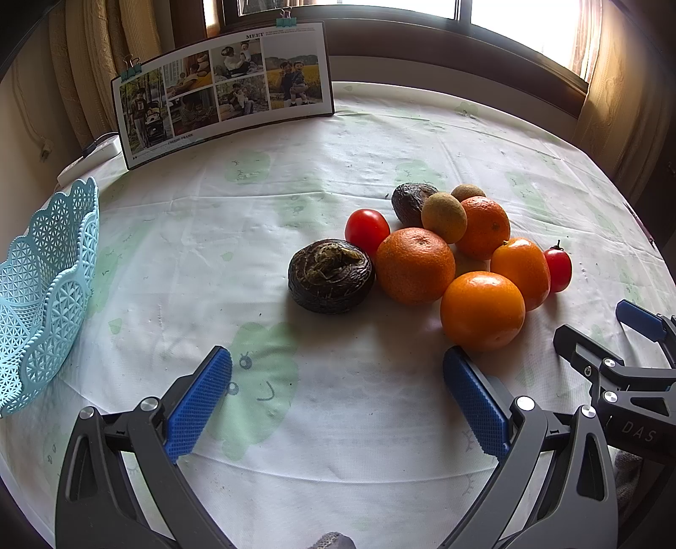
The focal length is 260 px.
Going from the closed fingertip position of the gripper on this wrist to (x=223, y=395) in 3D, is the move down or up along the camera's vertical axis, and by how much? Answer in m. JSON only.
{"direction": "down", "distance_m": 0.019}

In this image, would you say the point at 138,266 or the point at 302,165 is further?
the point at 302,165

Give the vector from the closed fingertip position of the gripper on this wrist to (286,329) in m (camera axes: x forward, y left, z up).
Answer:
(-0.009, 0.023, 0.010)

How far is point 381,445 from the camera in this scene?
3.57 inches

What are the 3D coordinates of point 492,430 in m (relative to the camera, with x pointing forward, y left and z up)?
(0.063, -0.051, -0.051)

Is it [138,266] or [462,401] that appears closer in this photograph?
[462,401]

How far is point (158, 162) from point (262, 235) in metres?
0.23

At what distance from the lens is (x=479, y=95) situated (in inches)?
20.11

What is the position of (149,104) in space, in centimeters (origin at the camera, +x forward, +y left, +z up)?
(21.2, 23.9, 22.1)

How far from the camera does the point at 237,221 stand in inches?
6.69

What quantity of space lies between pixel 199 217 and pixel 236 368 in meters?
0.12

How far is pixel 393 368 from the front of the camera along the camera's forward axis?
11.1 centimetres

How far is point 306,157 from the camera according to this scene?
221 mm

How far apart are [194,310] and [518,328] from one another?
165 mm

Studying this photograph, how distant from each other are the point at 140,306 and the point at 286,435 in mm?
117

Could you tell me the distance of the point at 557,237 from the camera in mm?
163

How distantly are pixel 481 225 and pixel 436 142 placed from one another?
0.17m

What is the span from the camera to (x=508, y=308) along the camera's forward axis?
9.3 cm

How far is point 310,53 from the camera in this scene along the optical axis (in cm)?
24.0

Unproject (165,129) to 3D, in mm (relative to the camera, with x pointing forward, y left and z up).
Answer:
(241, 219, 191)

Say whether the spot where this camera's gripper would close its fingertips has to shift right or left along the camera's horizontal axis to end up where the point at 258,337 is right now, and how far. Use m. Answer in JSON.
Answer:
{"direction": "left", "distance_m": 0.037}

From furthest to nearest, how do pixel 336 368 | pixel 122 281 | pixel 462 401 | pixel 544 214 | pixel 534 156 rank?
1. pixel 534 156
2. pixel 544 214
3. pixel 122 281
4. pixel 336 368
5. pixel 462 401

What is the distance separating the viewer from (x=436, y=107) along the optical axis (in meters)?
0.33

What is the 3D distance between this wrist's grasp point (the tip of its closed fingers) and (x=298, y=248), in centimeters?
6.1

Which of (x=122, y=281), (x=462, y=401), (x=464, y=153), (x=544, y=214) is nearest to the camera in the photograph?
(x=462, y=401)

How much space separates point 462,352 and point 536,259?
6.7 cm

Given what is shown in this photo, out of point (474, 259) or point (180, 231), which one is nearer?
point (474, 259)
